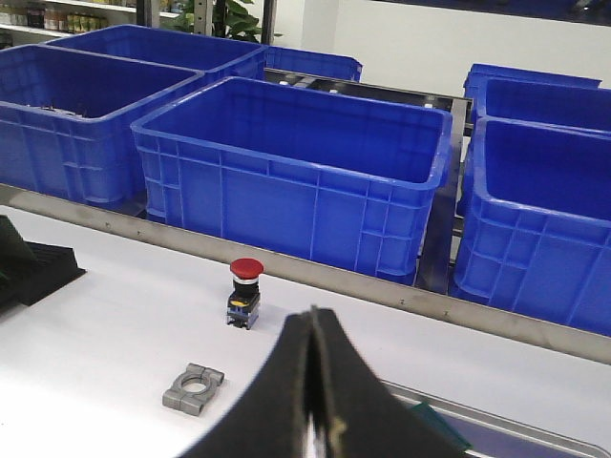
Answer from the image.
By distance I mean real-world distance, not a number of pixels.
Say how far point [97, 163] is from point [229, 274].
approx. 25.7 centimeters
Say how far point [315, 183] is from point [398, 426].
approx. 52.2 centimeters
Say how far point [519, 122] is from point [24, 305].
approx. 72.8 centimeters
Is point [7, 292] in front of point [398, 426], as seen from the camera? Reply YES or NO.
NO
